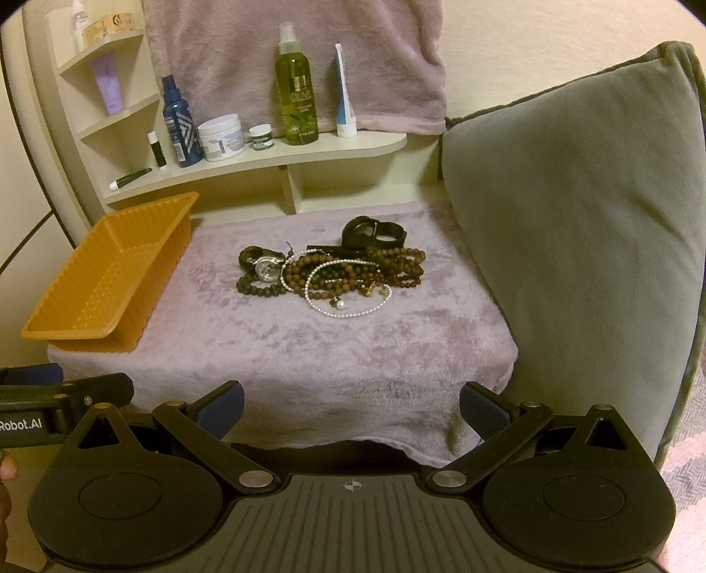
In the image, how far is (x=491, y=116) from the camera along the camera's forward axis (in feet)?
1.046

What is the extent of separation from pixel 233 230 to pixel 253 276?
128 millimetres

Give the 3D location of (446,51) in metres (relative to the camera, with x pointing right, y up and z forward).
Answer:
(0.144, 0.385, 0.374)

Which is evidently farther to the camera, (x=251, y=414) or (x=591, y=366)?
(x=251, y=414)

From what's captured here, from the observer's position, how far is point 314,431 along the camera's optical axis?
0.323m

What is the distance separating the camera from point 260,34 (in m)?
0.333

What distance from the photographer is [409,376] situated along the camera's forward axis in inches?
11.43

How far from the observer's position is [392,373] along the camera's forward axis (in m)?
0.291

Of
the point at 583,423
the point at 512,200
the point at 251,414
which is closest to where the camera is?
the point at 583,423

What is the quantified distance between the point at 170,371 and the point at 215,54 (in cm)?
43.9

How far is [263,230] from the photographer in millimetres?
454

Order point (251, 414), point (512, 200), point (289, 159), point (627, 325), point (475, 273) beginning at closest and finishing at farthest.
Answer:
1. point (627, 325)
2. point (512, 200)
3. point (251, 414)
4. point (475, 273)
5. point (289, 159)

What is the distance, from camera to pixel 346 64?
373 mm

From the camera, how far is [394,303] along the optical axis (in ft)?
1.108

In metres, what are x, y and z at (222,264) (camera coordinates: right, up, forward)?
(-0.169, 0.056, 0.412)

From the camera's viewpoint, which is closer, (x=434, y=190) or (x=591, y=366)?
(x=591, y=366)

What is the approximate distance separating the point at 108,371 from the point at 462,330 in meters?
0.416

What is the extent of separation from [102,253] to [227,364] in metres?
0.354

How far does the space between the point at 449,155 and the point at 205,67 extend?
38.4 cm

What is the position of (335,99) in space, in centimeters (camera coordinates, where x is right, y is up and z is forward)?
(-2.3, 30.2, 41.3)

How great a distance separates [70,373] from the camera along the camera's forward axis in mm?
352

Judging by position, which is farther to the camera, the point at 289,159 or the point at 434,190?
the point at 434,190

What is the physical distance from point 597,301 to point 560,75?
0.450 m
